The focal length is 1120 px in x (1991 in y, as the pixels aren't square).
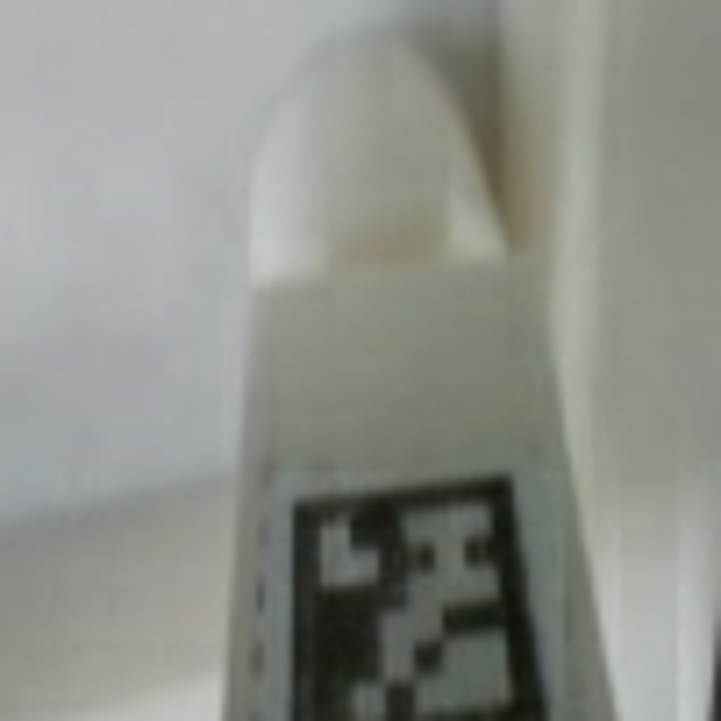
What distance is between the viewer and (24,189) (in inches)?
6.01

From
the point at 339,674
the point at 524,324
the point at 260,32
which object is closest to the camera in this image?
the point at 339,674

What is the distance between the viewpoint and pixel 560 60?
13.5cm

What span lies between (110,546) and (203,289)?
0.026 meters

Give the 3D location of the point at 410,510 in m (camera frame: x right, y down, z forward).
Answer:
(0.005, 0.009, 0.115)

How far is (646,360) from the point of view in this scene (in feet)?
0.482

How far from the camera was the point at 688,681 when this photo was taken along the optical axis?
0.532ft

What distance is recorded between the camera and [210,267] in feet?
0.527

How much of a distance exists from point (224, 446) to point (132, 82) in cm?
3.4

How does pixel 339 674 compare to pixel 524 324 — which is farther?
pixel 524 324

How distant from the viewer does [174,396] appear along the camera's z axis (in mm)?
165

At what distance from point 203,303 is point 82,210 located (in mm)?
18

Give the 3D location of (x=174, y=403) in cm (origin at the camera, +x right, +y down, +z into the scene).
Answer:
(-2.7, 0.4, 16.5)

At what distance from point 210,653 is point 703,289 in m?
0.074

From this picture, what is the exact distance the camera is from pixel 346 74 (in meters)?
0.154

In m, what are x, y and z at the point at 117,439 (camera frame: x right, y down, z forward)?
(-0.035, 0.006, 0.165)

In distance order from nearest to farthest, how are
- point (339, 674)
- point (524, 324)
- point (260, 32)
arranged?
point (339, 674), point (524, 324), point (260, 32)

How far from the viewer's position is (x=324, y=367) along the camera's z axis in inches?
5.06

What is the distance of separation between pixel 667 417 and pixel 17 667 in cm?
9.2

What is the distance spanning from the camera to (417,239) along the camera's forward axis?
149mm

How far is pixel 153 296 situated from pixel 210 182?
12mm

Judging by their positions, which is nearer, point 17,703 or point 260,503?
point 260,503

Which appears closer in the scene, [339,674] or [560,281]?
[339,674]
